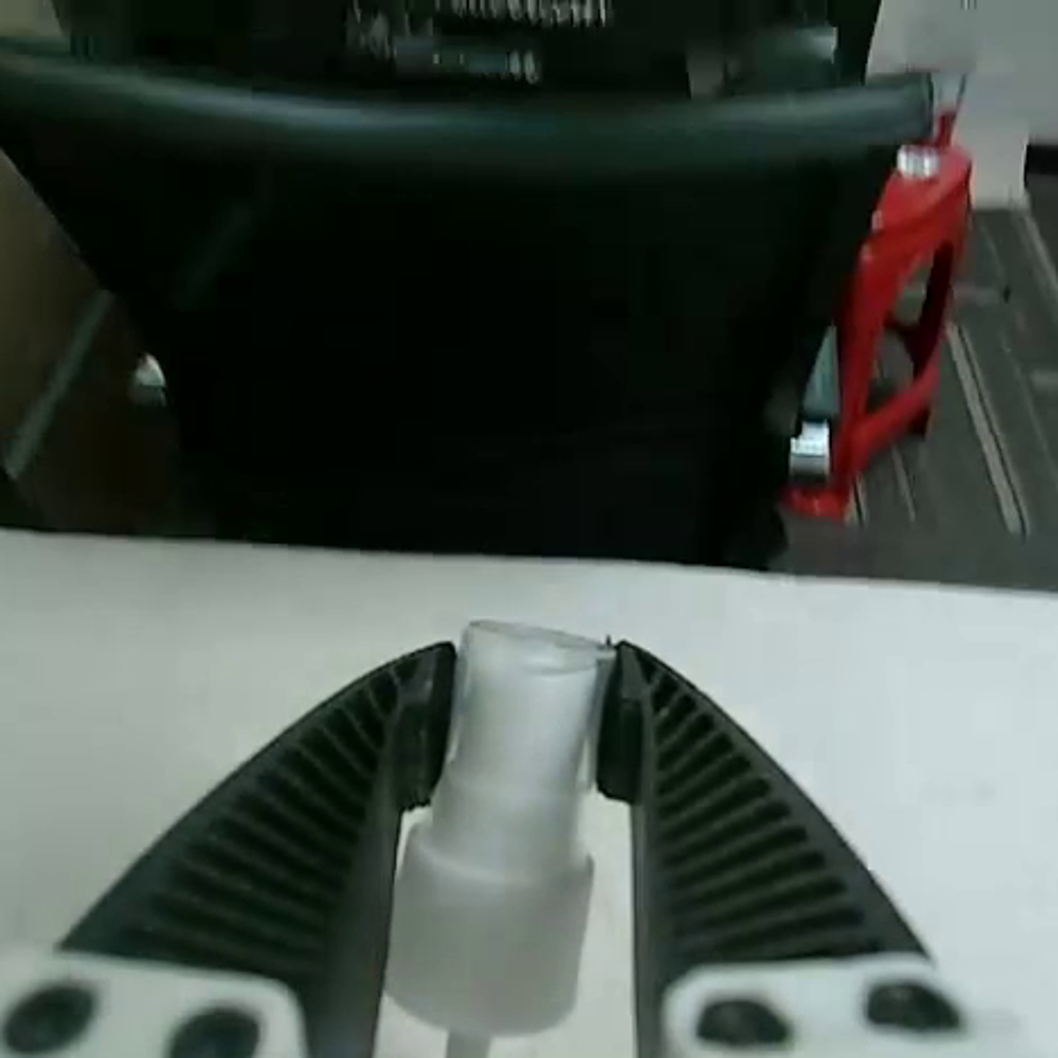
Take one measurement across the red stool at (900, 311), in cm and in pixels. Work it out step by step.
Actual size ≈ 48.6 cm
Edges: (839, 516), (950, 148)
Size in the image = √((950 - 839)² + (516 - 148)²) = 384 px
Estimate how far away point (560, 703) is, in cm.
13.1
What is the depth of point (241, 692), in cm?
46.8
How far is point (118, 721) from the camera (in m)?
0.456
